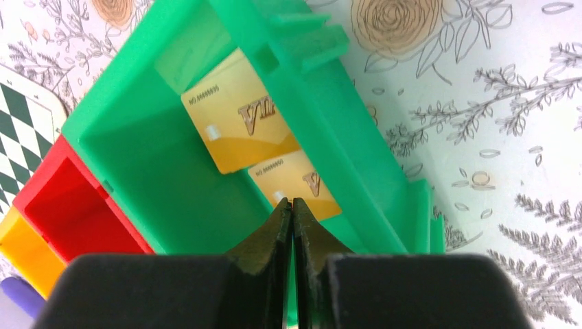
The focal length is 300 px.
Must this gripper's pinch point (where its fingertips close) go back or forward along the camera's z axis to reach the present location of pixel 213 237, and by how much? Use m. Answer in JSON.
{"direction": "forward", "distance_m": 0.027}

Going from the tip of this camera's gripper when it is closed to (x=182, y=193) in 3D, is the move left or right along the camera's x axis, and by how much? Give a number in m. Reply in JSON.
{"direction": "left", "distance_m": 0.063}

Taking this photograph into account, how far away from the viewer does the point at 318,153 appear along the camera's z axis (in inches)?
3.61

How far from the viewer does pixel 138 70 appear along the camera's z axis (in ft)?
0.362

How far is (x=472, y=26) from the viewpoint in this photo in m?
0.124

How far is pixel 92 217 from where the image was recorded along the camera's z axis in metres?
0.237

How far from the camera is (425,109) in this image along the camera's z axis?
14.6cm

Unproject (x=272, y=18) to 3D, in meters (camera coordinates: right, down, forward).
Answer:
(-0.006, -0.042, 0.083)

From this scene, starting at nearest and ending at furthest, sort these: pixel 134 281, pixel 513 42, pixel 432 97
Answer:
pixel 134 281 → pixel 513 42 → pixel 432 97

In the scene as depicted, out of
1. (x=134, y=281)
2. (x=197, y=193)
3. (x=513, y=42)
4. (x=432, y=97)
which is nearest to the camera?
(x=134, y=281)

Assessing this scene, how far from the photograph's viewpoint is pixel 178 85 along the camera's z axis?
15.1cm

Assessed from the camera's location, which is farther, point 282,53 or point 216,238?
point 216,238

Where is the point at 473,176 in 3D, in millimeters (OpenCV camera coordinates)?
(92, 4, 150)

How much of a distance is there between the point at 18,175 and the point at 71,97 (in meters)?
0.203

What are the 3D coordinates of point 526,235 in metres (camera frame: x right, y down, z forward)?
(0.121, 0.035, 0.152)

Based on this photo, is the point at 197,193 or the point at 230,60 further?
the point at 197,193

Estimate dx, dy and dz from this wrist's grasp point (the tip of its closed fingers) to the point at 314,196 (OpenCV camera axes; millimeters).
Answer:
(14, 0, 40)

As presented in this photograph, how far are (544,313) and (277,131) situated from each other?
18.3 cm

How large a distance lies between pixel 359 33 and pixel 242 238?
0.138m

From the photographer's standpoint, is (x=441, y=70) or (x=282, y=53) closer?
(x=282, y=53)

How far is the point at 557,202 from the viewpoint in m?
0.140

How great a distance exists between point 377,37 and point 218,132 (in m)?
0.099

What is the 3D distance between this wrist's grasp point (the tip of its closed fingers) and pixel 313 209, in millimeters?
48

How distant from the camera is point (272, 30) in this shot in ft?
0.269

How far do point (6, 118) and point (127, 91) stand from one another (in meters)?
0.320

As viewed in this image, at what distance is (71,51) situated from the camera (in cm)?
23.3
